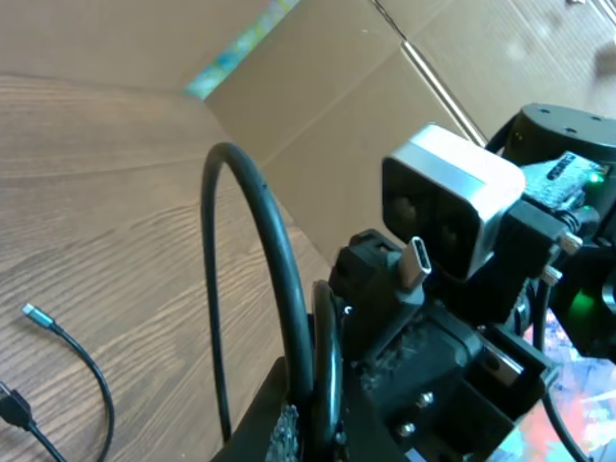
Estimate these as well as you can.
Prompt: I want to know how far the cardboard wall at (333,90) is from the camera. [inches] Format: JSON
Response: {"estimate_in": 35.8}

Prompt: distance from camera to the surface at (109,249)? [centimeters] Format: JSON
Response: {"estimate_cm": 52.0}

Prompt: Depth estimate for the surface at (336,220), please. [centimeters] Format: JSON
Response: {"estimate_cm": 97.2}

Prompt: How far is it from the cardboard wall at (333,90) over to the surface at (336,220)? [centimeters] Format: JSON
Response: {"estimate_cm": 28.8}

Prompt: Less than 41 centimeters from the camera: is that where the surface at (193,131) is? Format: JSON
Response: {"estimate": false}

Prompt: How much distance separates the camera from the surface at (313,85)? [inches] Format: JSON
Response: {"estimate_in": 36.2}

